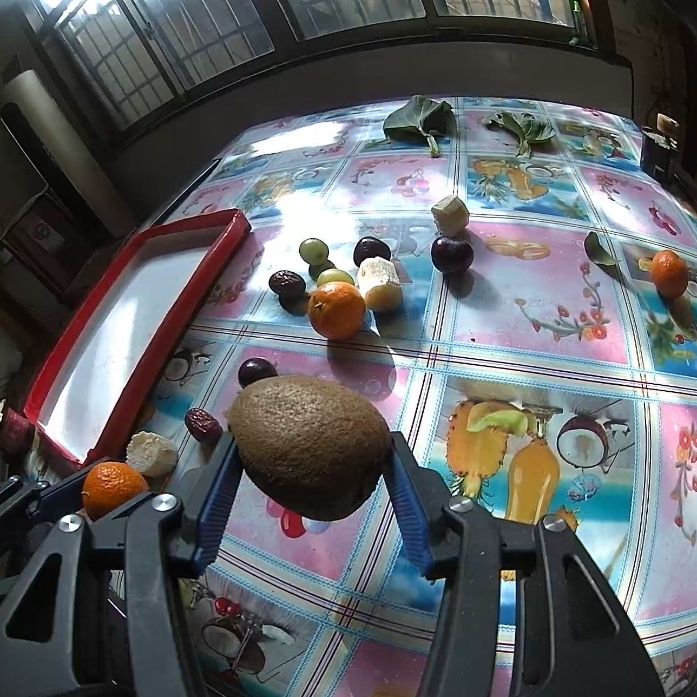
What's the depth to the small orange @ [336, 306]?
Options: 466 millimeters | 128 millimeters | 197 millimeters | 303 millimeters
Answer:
197 millimeters
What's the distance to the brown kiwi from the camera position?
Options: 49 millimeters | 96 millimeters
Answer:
96 millimeters
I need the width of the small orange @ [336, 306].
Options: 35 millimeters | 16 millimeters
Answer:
35 millimeters
